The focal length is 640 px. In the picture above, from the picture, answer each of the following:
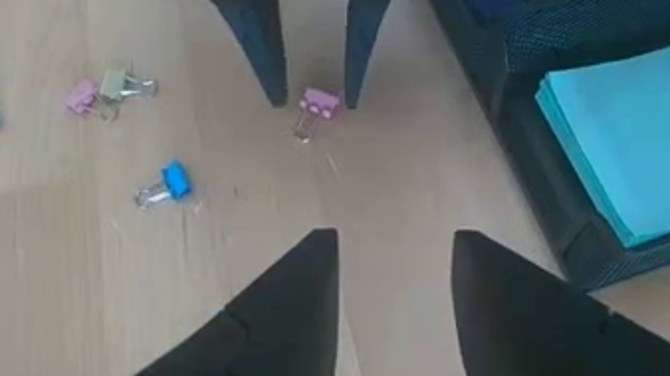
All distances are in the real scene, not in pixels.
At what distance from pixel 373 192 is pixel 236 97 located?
78 mm

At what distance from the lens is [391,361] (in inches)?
9.41

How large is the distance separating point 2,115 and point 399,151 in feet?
0.605

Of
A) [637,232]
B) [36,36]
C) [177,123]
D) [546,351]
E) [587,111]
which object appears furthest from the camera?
[36,36]

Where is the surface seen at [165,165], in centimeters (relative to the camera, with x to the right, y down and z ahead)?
(-7.4, -1.0, 28.1)

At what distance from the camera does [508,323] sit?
0.265 feet

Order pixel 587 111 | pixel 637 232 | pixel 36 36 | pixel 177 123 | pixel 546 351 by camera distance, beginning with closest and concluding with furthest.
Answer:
1. pixel 546 351
2. pixel 637 232
3. pixel 587 111
4. pixel 177 123
5. pixel 36 36

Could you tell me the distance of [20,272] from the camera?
10.46 inches

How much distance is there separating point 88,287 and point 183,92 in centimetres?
9.6

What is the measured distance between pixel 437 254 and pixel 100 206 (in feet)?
0.468

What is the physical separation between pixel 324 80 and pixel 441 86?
53mm

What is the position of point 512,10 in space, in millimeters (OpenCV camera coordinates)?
(69, -69, 246)

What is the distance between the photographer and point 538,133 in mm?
263

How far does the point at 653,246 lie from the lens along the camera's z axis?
0.719 feet

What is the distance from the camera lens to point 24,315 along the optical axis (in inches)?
10.16

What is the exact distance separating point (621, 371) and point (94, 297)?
0.768ft

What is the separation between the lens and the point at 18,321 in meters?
0.257

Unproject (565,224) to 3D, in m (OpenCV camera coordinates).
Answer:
(0.088, 0.014, 0.244)

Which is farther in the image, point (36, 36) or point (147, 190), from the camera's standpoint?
point (36, 36)

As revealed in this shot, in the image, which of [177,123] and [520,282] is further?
[177,123]

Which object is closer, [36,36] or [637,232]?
[637,232]

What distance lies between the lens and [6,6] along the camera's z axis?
32.6cm

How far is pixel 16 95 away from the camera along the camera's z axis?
30.2cm
